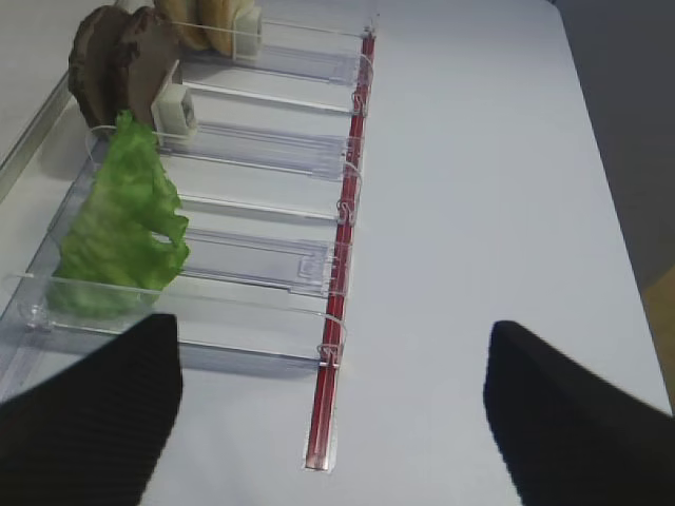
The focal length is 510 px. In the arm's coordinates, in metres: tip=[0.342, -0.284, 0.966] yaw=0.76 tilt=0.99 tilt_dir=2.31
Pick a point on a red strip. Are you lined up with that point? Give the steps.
Red strip: at (343, 265)
Spot straight below the gripper: (323, 479)
Offset right in the image ≈ 0.011 m
Offset up in the image ≈ 0.129 m
Image right, in the arm's axes = (cos(yaw), sin(yaw)) = (cos(0.76), sin(0.76)) = (0.725, 0.689)
Image up, in the arm's axes = (-sin(yaw), cos(yaw)) = (-0.689, 0.725)
Move = offset right × image right + offset up × image up = 0.011 × (0.725, 0.689) + 0.129 × (-0.689, 0.725) = (-0.081, 0.101) m
Goal = tip + move = (0.342, -0.284) + (-0.081, 0.101) = (0.261, -0.183) m
Length of the move = √((-0.081)² + 0.101²) = 0.129 m
Lined up (within 0.02 m)? 0.129 ≥ 0.02, so no
